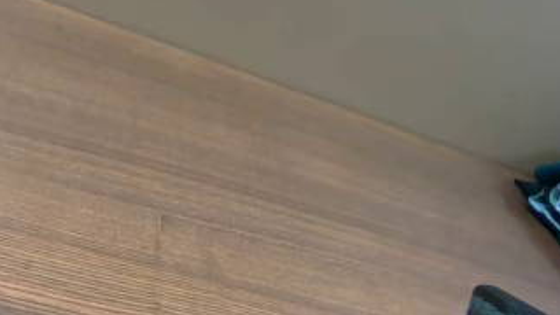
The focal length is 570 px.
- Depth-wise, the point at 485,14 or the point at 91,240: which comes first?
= point at 91,240
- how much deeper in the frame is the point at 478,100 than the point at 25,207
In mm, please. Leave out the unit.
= 399
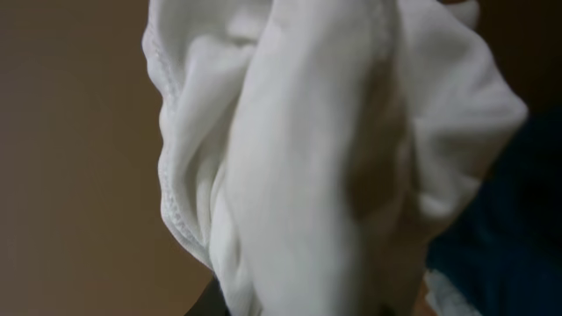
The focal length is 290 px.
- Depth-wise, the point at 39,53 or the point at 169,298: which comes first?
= point at 39,53
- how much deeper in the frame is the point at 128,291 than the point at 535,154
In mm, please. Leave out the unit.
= 231
